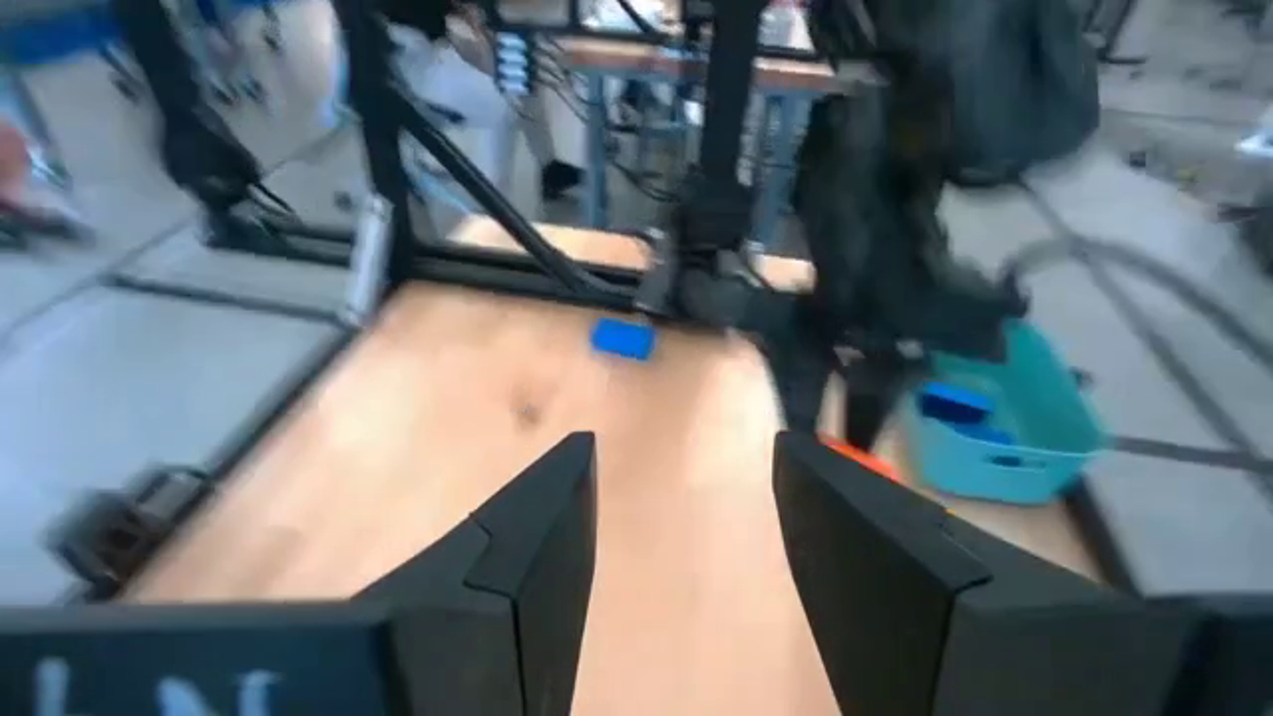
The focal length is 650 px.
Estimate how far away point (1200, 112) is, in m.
4.431
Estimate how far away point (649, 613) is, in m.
0.472
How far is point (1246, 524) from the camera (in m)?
1.624
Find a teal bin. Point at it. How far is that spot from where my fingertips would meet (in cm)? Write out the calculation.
Where the fingertips would meet: pixel (697, 463), depth ≈ 10.9 cm
Teal bin: pixel (1019, 474), depth ≈ 53.9 cm
Ahead = object depth − fingertip depth = 53.9 − 10.9 = 43.0 cm
Right of the fingertips ≈ 31.3 cm
Down from the fingertips ≈ 8.4 cm
Total distance = √(ahead² + right² + down²) = √(43.0² + 31.3² + 8.4²) = 53.8 cm
